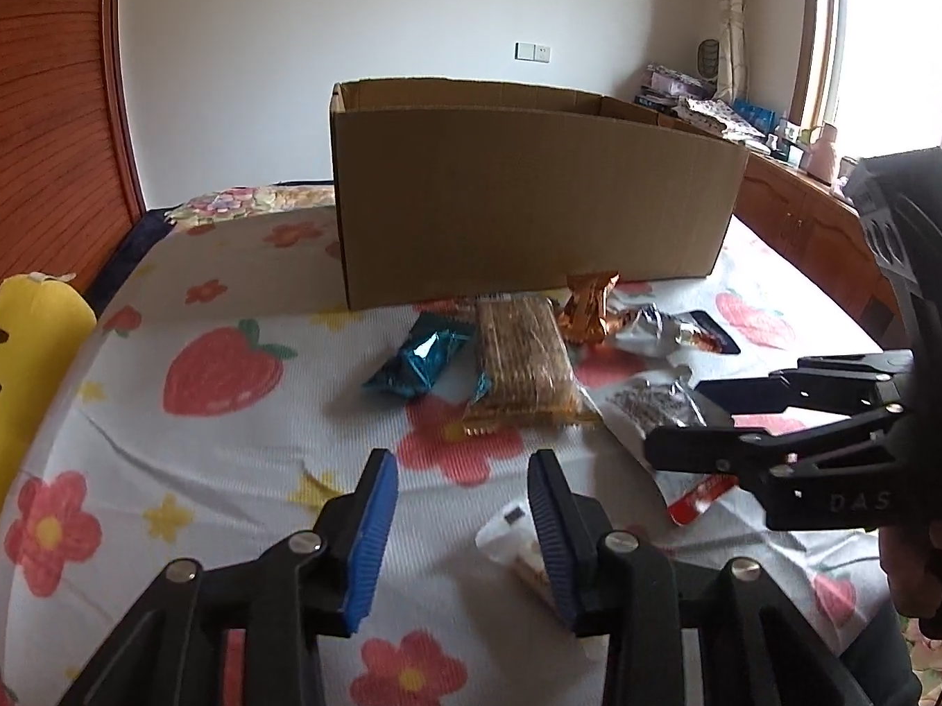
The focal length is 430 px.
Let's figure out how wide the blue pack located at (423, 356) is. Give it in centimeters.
Somewhere near 2.4 centimeters.
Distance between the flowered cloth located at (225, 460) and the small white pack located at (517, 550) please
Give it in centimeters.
Somewhere around 13.1 centimeters.
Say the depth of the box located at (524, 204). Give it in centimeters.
Estimated at 24.0 centimeters.
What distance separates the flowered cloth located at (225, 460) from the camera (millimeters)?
Its depth is about 166 millimeters.
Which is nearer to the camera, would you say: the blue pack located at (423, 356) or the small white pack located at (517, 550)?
The small white pack is in front.
